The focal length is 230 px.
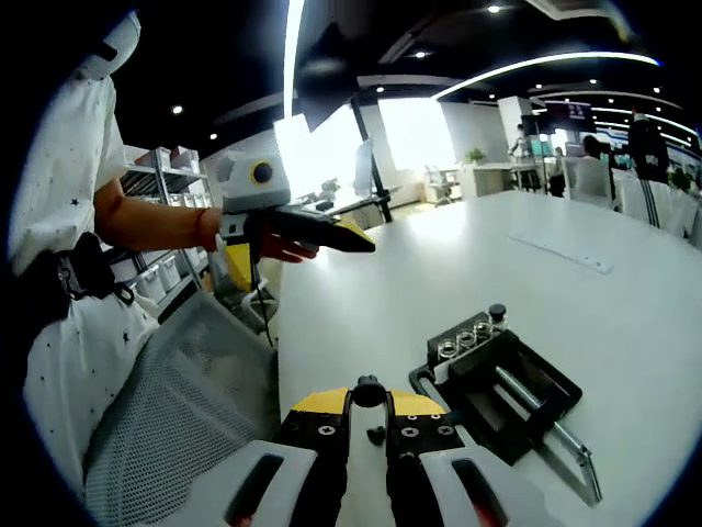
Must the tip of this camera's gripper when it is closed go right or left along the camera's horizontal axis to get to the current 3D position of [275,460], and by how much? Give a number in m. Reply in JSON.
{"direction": "left", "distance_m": 0.029}

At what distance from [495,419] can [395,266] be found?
0.400m

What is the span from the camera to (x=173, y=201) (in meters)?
1.566

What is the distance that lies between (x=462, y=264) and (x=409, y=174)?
472.2cm

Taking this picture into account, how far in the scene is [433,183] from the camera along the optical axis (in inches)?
164.17

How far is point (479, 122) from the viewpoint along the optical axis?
422.6 centimetres

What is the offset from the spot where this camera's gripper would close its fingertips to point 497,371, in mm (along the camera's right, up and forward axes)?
(118, -21, 48)

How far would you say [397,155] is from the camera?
433.3 centimetres

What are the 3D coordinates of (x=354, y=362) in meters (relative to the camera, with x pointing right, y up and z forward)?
(-0.010, -0.107, 0.286)

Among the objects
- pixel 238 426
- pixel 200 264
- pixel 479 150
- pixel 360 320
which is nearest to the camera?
pixel 238 426

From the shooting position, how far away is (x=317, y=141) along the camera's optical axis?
3.739 m

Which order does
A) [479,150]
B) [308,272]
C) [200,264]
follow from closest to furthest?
[308,272]
[200,264]
[479,150]

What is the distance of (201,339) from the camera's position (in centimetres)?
25.3

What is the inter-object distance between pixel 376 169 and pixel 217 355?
3.171ft

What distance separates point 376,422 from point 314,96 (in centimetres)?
131.2

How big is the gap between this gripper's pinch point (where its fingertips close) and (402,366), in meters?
0.148

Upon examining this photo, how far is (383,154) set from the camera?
4278 mm

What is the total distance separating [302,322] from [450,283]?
27.3 centimetres

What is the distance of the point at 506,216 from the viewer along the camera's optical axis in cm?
63.7

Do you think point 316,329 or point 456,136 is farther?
point 456,136

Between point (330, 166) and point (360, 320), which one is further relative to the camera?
point (330, 166)

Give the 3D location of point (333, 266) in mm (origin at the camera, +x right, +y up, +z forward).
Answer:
(-76, 36, 613)

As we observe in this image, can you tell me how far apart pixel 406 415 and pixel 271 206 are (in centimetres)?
25.1

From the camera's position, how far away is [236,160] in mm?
193

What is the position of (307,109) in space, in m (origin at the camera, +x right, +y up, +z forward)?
(-0.314, 0.972, 1.038)

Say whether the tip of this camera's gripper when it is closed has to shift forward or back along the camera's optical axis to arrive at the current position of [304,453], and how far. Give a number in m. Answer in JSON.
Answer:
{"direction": "back", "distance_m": 0.074}
